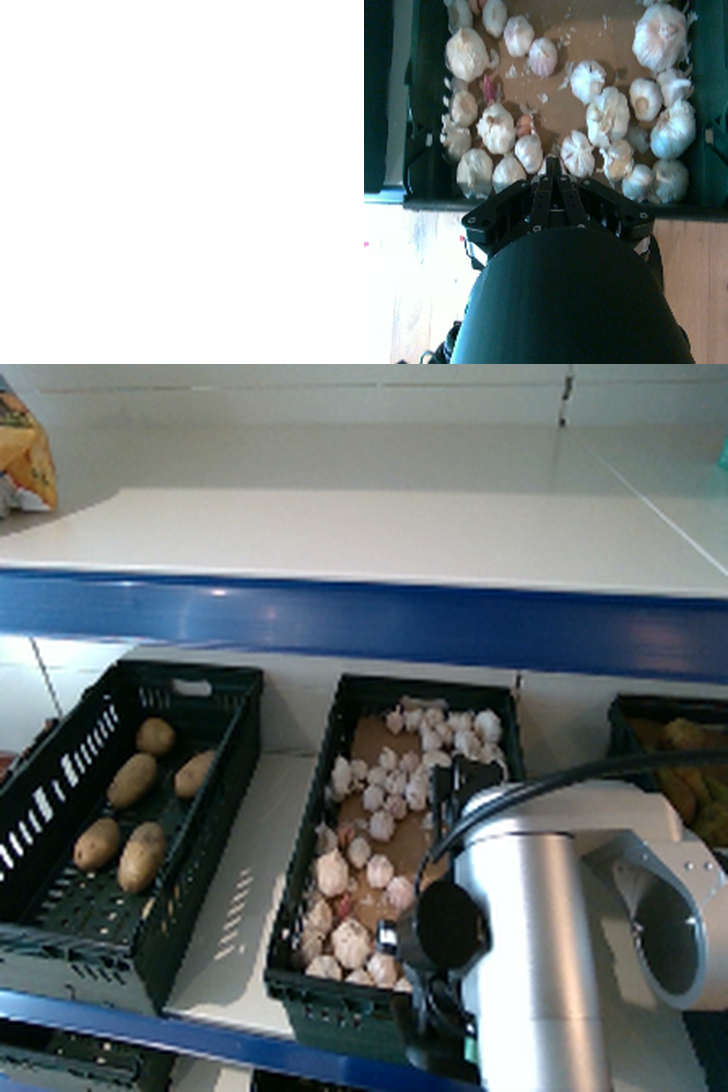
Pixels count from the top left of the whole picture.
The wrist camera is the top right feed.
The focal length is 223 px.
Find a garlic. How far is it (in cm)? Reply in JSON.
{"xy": [579, 152], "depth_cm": 27.6}
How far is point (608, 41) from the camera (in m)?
0.29
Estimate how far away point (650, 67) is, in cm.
26.7
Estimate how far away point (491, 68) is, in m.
0.32
